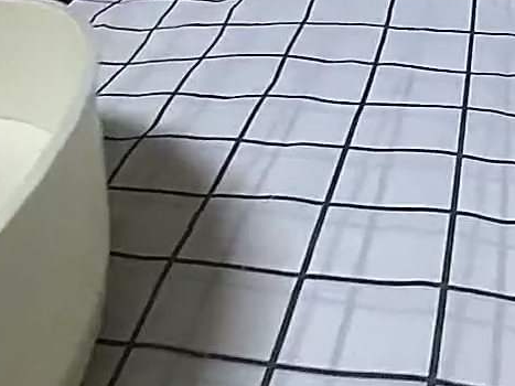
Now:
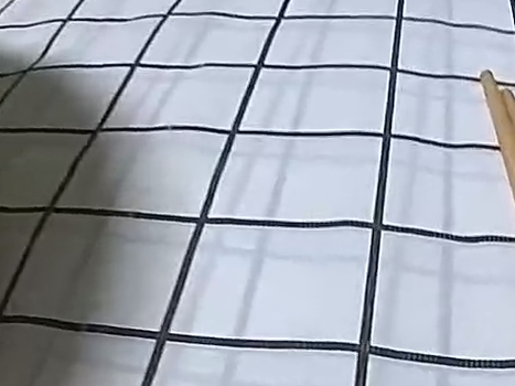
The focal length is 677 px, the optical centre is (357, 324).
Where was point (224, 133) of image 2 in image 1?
[318, 204]
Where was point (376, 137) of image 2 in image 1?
[444, 213]
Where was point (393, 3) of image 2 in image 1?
[459, 94]
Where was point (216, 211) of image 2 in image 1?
[314, 268]
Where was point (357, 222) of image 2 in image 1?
[428, 282]
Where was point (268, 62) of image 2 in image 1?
[354, 143]
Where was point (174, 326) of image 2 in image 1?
[281, 358]
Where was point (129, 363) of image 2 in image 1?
[244, 384]
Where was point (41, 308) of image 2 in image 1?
[167, 338]
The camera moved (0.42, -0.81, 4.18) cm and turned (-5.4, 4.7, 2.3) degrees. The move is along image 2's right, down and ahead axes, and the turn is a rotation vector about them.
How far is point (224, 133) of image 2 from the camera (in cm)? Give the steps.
Same point in image 1: (318, 204)
Lens distortion: too large to triangulate
Estimated depth ≈ 19.9 cm
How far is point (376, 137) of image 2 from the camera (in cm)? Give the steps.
Same point in image 1: (444, 213)
Lens distortion: small
Corrected for the turn = (444, 213) rotated by (5.4, -4.7, -2.3) degrees = (383, 145)
Disparity in y = 145 - 137 = 8 px, too small to triangulate
Estimated depth ≈ 19.8 cm
